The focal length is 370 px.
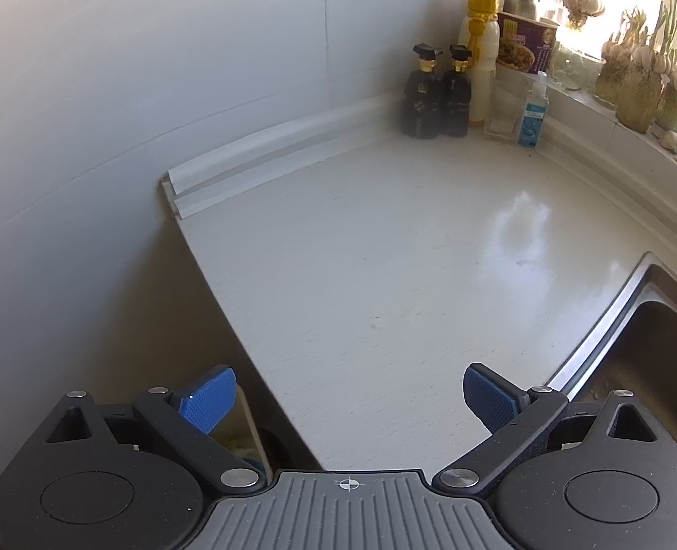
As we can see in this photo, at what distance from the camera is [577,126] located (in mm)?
457

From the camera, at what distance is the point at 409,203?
0.43 metres

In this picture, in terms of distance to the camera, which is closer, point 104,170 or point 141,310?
point 104,170

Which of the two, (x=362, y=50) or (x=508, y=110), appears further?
(x=508, y=110)

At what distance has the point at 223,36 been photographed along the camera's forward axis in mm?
336

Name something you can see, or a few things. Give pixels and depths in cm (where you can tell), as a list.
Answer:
- tabletop (374, 258): 37.7 cm
- noodle cup (525, 42): 46.2 cm
- steel sink (651, 344): 36.6 cm
- yellow-capped bottle (479, 48): 44.9 cm
- small clear bottle (532, 107)

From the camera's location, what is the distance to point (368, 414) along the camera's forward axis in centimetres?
27.1

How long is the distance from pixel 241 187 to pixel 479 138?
1.231 feet

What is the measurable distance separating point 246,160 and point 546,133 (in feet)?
1.50

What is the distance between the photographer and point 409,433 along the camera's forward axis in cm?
26.0

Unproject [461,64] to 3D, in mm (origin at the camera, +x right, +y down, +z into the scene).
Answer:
(176, -307, 463)

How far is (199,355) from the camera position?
2.107 feet

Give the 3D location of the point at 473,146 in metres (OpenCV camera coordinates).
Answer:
(0.205, -0.197, 0.526)

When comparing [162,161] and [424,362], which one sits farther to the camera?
[162,161]

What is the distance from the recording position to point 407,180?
46.5 cm

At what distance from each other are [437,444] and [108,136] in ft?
1.42

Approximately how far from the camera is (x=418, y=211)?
424 millimetres

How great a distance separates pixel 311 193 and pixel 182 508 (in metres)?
0.43
